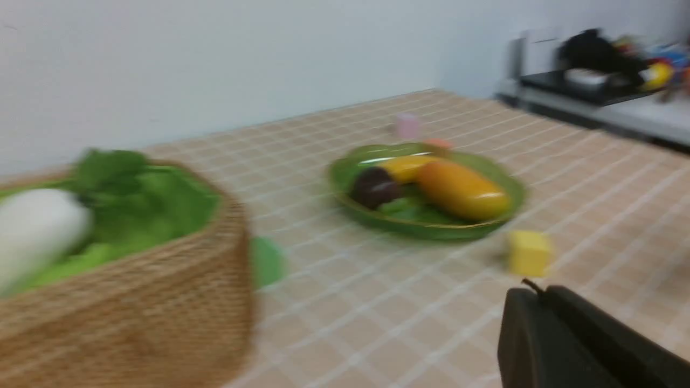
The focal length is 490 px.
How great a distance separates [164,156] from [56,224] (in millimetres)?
412

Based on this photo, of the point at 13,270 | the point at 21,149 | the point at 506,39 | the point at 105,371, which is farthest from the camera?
the point at 506,39

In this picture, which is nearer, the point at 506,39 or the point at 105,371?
the point at 105,371

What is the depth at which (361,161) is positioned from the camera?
0.69 metres

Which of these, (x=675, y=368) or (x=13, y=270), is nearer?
(x=675, y=368)

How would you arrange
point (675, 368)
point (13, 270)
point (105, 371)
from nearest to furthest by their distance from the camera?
point (675, 368), point (105, 371), point (13, 270)

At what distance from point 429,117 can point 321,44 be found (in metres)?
0.28

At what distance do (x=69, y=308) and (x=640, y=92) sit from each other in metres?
1.49

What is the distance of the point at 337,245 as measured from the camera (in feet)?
1.82

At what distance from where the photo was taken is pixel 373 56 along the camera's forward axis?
104.1 centimetres

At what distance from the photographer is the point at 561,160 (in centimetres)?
82.5

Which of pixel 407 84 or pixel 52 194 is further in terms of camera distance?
pixel 407 84

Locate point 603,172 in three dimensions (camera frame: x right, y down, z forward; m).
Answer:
(0.409, -0.045, 0.786)

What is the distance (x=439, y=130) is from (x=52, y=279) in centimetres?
73.4

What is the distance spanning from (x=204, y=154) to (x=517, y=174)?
1.641 feet

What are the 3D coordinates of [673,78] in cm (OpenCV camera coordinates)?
(94.8, -35.4, 142.4)

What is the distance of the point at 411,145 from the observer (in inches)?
28.84

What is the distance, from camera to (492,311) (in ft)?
1.50

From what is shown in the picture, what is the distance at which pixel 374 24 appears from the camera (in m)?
1.01

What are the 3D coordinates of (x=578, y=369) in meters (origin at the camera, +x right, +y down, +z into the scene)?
(0.037, 0.027, 0.079)

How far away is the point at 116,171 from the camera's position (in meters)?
0.41

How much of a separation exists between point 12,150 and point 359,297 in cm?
52.1

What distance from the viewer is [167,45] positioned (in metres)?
0.74
